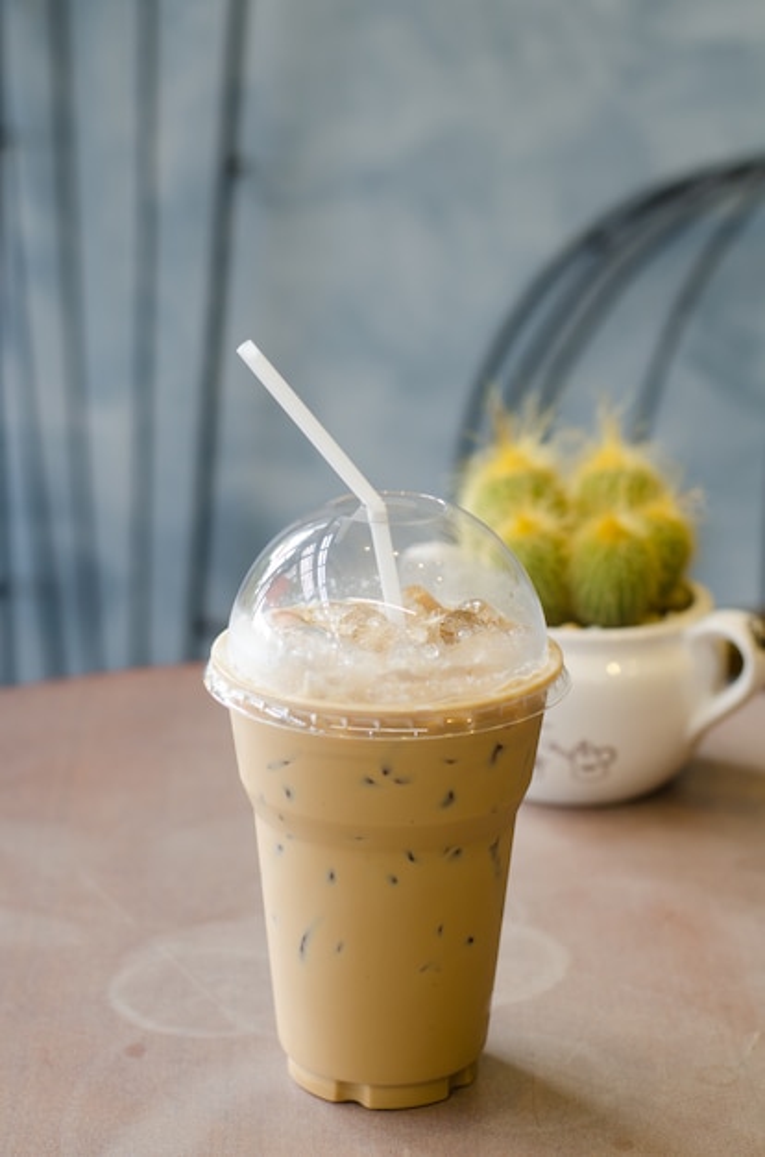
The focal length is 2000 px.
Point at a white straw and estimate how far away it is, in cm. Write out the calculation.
Pixel: (337, 464)
Endpoints: (254, 342), (400, 608)
Apparent span = sqrt((400 - 254)**2 + (608 - 342)**2) = 303 px
Actual span ~ 8.7 cm
Depth = focal length * actual span / apparent span = 2000 * 8.7 / 303 = 57.4 cm
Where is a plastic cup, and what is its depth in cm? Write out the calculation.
Pixel: (383, 788)
Endpoints: (383, 1104), (388, 494)
Apparent span = sqrt((388 - 383)**2 + (1104 - 494)**2) = 610 px
Actual span ~ 17.2 cm
Depth = focal length * actual span / apparent span = 2000 * 17.2 / 610 = 56.4 cm
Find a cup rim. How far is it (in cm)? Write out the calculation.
Pixel: (388, 716)
Endpoints: (207, 690), (558, 701)
Apparent span = sqrt((558 - 207)**2 + (701 - 690)**2) = 351 px
Actual span ~ 9.5 cm
Depth = focal length * actual span / apparent span = 2000 * 9.5 / 351 = 54.1 cm
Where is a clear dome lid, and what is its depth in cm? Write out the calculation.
Pixel: (374, 640)
Endpoints: (230, 625), (544, 621)
Apparent span = sqrt((544 - 230)**2 + (625 - 621)**2) = 314 px
Actual span ~ 8.9 cm
Depth = focal length * actual span / apparent span = 2000 * 8.9 / 314 = 56.7 cm
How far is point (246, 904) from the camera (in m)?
0.69
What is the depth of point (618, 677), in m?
0.75
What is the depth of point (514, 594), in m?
0.58
